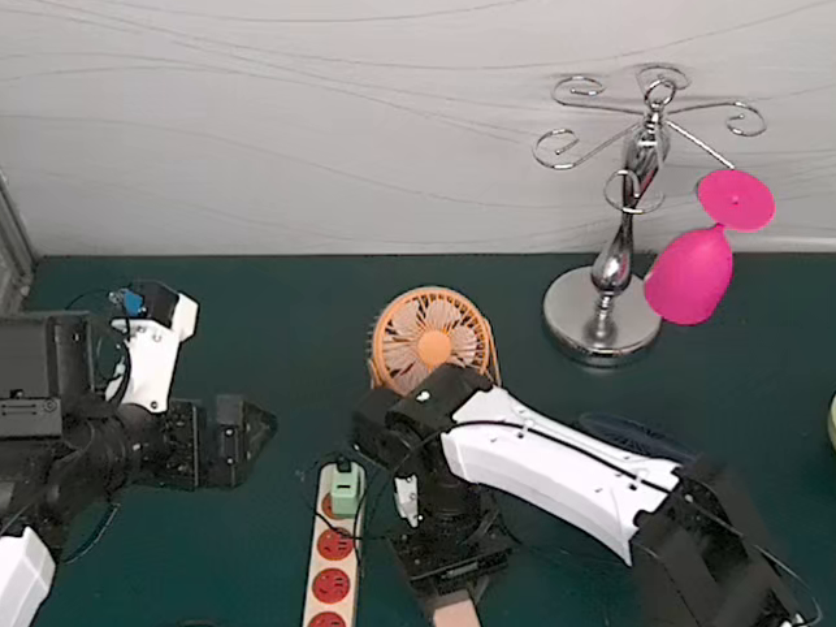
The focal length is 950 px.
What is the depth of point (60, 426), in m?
0.575
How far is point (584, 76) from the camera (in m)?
1.013
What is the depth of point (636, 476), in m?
0.634
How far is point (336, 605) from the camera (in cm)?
90.7
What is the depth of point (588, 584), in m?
0.950
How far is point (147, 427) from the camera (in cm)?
66.4
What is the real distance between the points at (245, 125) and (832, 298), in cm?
75.9
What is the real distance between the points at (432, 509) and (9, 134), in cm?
70.1
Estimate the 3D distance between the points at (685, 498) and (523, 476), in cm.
11.5
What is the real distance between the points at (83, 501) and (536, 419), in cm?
31.8
